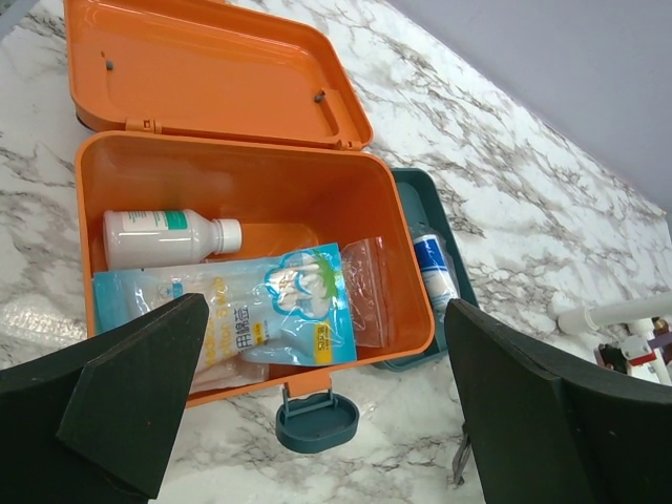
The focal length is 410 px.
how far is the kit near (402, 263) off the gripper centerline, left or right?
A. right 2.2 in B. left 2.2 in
A.

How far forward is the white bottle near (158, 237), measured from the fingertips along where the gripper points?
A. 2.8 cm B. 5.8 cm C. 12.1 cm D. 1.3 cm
C.

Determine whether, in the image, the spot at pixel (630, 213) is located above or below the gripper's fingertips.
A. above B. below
A.

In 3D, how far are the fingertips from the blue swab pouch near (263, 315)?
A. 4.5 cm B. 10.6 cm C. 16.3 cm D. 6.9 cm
C.

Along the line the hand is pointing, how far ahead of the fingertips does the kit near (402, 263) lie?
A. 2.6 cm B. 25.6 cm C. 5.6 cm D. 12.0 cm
D.

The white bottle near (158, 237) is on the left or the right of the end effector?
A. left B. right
A.

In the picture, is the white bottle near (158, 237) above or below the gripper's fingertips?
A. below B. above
B.

